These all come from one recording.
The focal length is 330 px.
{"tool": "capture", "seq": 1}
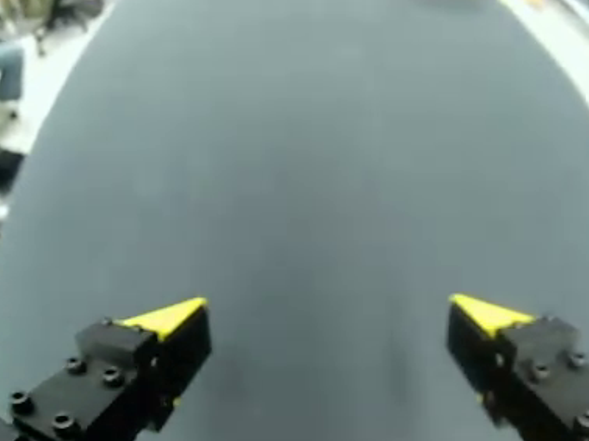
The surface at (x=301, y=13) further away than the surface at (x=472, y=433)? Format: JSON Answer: {"answer": true}
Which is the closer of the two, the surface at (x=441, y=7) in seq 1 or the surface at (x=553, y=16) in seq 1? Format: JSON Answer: {"answer": "surface at (x=441, y=7) in seq 1"}
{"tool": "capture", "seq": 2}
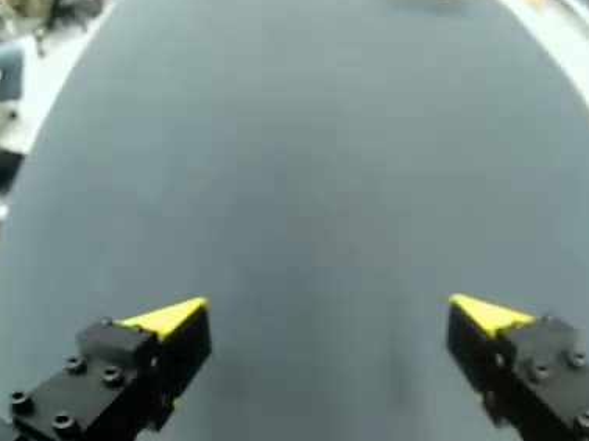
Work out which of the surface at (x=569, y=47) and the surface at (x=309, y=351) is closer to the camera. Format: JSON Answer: {"answer": "surface at (x=309, y=351)"}
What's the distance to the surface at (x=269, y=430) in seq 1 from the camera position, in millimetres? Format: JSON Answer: {"answer_mm": 178}
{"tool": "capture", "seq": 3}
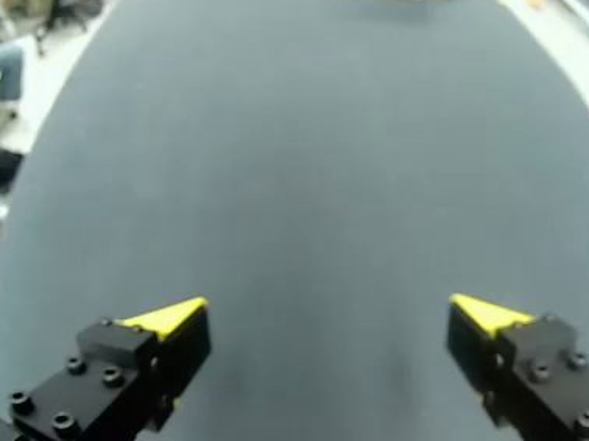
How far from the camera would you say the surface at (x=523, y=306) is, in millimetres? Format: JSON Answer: {"answer_mm": 202}
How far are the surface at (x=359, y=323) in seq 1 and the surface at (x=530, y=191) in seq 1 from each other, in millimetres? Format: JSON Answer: {"answer_mm": 195}
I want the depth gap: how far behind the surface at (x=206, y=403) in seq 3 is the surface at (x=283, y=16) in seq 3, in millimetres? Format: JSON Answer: {"answer_mm": 171}
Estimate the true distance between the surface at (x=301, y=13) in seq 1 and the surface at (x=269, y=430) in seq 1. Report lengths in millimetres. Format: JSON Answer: {"answer_mm": 430}
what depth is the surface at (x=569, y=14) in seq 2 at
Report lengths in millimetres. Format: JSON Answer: {"answer_mm": 1833}
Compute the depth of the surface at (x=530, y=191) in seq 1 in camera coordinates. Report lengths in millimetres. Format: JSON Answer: {"answer_mm": 243}
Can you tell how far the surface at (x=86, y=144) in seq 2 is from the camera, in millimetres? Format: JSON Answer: {"answer_mm": 276}
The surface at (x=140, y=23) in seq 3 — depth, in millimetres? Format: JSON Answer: {"answer_mm": 366}
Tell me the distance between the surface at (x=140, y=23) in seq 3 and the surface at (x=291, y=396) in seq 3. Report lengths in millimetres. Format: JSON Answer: {"answer_mm": 466}
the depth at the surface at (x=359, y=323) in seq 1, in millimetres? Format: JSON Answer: {"answer_mm": 206}
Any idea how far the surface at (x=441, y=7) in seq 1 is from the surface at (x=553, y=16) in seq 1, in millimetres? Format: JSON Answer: {"answer_mm": 2778}
